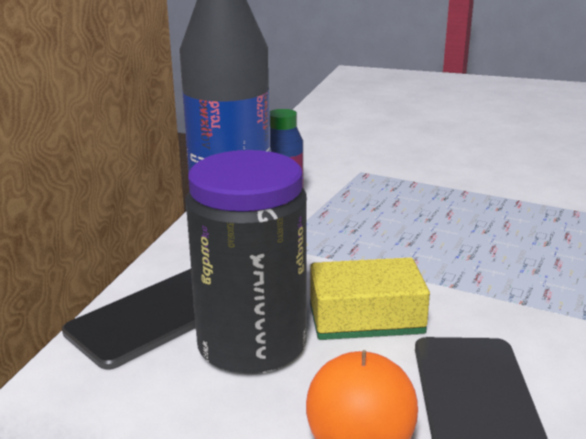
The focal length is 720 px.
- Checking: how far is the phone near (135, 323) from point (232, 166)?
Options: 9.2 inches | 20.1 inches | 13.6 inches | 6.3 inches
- 6.3 inches
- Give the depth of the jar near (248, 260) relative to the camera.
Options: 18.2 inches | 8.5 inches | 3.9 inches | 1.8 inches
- 18.2 inches
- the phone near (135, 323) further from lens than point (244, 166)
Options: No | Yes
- Yes
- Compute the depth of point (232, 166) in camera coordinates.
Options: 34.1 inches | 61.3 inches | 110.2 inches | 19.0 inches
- 19.0 inches
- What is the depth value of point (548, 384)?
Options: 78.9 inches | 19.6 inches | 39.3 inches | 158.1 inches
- 19.6 inches
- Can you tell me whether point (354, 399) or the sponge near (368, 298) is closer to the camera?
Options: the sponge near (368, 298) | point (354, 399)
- point (354, 399)
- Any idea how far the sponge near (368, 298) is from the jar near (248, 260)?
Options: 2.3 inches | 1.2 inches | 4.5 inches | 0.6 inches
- 4.5 inches
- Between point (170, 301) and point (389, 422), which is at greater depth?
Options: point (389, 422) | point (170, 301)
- point (170, 301)
